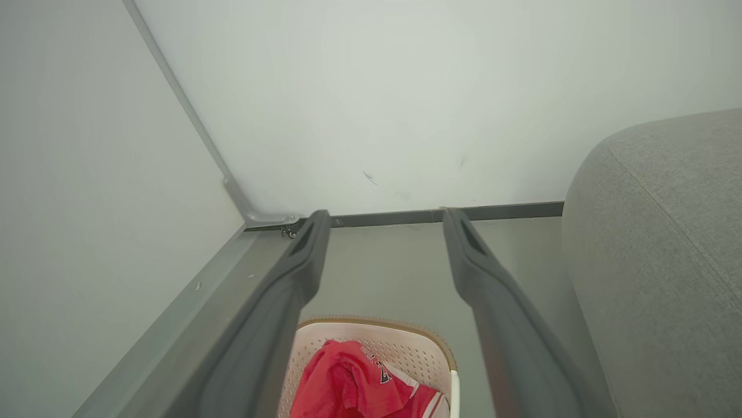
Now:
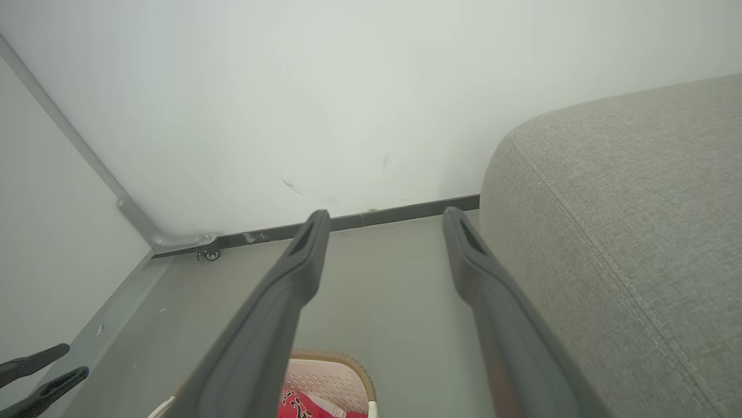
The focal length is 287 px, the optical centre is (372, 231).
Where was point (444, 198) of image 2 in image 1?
[519, 202]
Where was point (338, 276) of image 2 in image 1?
[407, 266]
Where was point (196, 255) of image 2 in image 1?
[281, 232]
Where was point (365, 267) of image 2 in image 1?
[434, 260]
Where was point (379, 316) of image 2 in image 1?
[446, 307]
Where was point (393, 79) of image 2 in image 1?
[484, 83]
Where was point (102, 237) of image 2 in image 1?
[208, 209]
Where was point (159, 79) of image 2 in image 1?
[272, 77]
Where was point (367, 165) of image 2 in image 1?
[446, 164]
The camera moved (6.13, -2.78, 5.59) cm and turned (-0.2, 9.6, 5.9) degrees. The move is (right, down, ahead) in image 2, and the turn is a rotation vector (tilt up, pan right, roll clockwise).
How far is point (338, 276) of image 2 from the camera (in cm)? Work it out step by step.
Same point in image 1: (407, 266)
Lens distortion: small
With the camera's turn undone = (407, 266) rotated by (0.2, -9.6, -5.9) degrees = (362, 263)
Parallax in x = 362 - 338 = 24 px
Pixels from centre = 362 - 372 = -10 px
Depth = (focal length * move right - pixels from centre * move ahead) / parallax = (287 * 6.13 - (-10) * 5.59) / 24 = (1759.31 - (-55.9)) / 24 = 1815.21 / 24 = 75.6 cm
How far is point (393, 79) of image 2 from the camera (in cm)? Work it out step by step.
Same point in image 1: (484, 83)
Lens distortion: small
With the camera's turn undone = (484, 83) rotated by (0.2, -9.6, -5.9) degrees = (417, 80)
Parallax in x = 417 - 393 = 24 px
Pixels from centre = 417 - 372 = 45 px
Depth = (focal length * move right - pixels from centre * move ahead) / parallax = (287 * 6.13 - 45 * 5.59) / 24 = (1759.31 - 251.55) / 24 = 1507.76 / 24 = 62.8 cm
